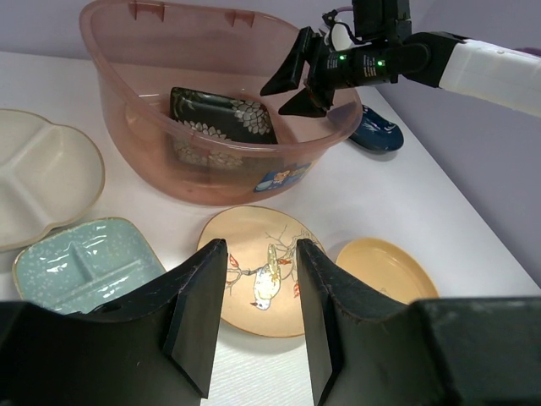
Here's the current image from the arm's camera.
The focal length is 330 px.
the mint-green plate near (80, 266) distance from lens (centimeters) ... 37.1
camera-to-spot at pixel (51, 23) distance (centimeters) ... 53.2
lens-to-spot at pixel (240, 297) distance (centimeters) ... 43.2
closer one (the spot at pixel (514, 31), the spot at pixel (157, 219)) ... spot at pixel (157, 219)
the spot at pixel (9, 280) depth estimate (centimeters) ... 35.0
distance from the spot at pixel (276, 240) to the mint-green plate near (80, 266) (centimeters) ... 26.2
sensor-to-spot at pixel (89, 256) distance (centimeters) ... 37.8
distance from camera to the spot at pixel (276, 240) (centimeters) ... 50.6
